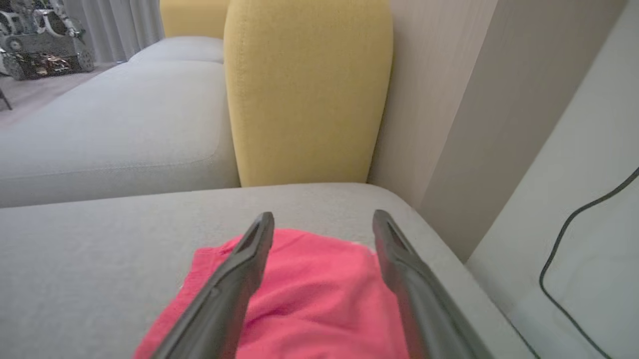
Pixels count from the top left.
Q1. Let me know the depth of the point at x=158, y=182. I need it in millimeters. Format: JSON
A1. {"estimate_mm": 501}

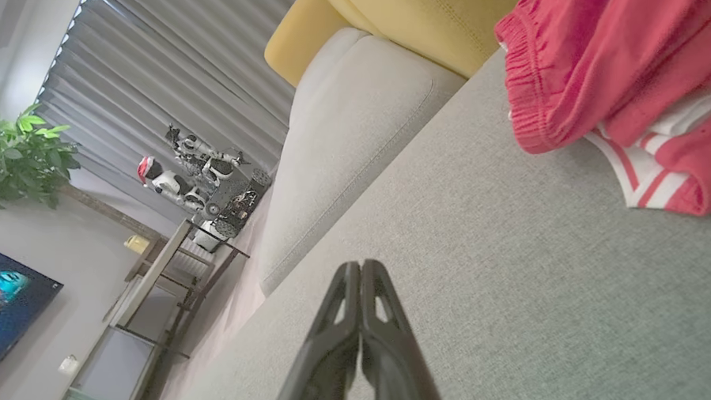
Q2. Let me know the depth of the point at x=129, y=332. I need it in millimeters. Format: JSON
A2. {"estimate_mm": 2261}

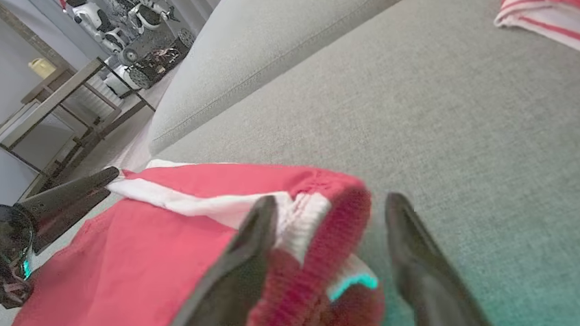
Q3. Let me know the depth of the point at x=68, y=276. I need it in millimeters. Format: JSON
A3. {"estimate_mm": 252}

